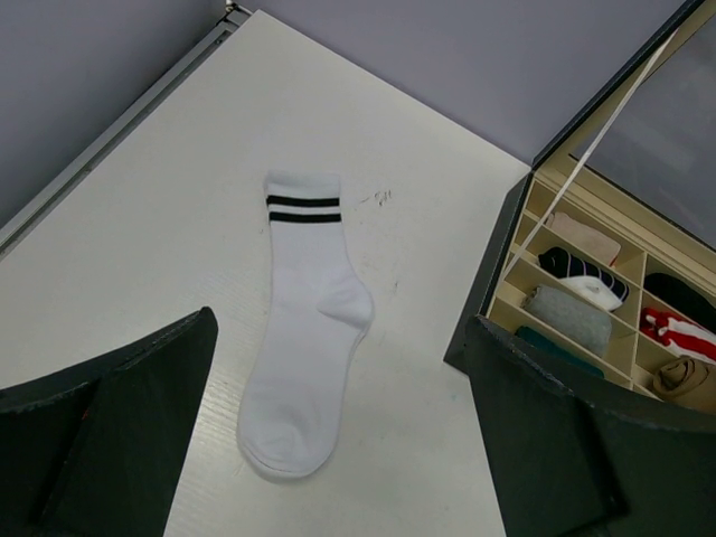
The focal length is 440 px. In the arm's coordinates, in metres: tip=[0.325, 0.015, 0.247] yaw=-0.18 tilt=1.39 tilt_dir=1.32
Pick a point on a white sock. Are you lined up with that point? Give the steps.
White sock: pixel (321, 304)
Where the gripper would land if lowered straight down: (252, 425)
Error right in the picture ~ 0.049 m
Error up in the picture ~ 0.107 m
Picture right, in the arm's axes = (cos(yaw), sin(yaw)) = (cos(-0.18), sin(-0.18)) = (0.984, -0.179)
Picture up, in the arm's axes = (-sin(yaw), cos(yaw)) = (0.179, 0.984)
Move = error right * picture right + error up * picture up = 0.049 * (0.984, -0.179) + 0.107 * (0.179, 0.984) = (0.067, 0.097) m
Target = tip + move = (0.325, 0.015) + (0.067, 0.097) = (0.392, 0.112) m
Distance to move = sqrt(0.067**2 + 0.097**2) = 0.118 m
Lined up (within 0.02 m)? 0.118 >= 0.02, so no
